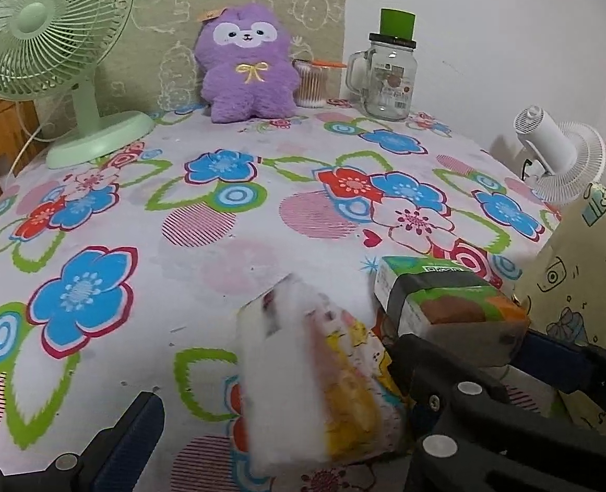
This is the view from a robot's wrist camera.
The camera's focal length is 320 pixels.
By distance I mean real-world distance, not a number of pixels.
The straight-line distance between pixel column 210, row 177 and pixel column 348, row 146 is 6.4 inches.
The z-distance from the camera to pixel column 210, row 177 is 11.1 inches.
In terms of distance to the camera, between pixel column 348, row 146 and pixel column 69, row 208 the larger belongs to pixel column 348, row 146.
